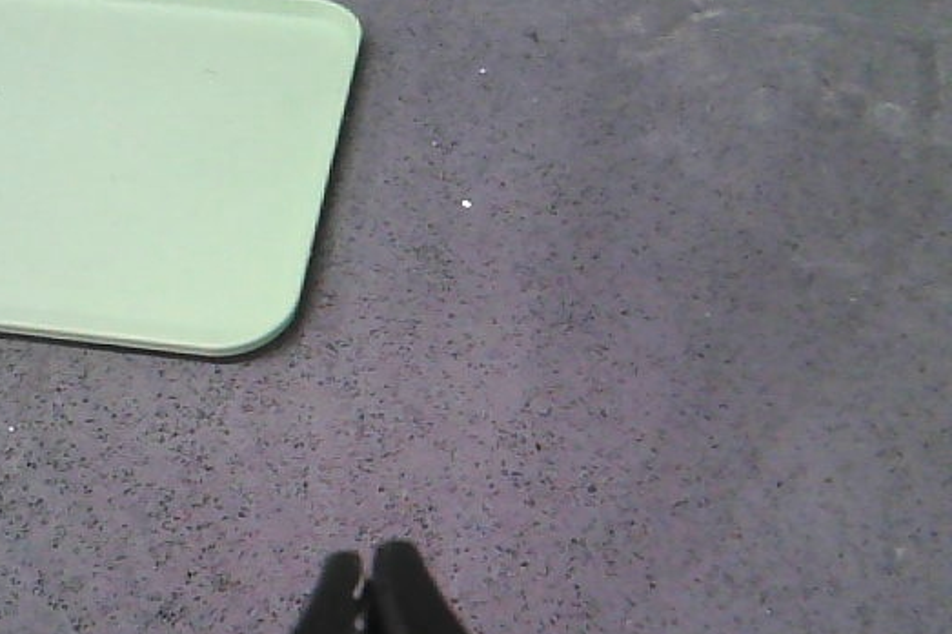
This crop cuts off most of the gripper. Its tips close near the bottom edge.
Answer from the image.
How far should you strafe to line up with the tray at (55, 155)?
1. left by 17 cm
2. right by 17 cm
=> 1
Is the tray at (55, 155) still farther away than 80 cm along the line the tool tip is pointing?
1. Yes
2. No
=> 2
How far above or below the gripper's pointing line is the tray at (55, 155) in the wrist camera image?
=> up by 1 cm
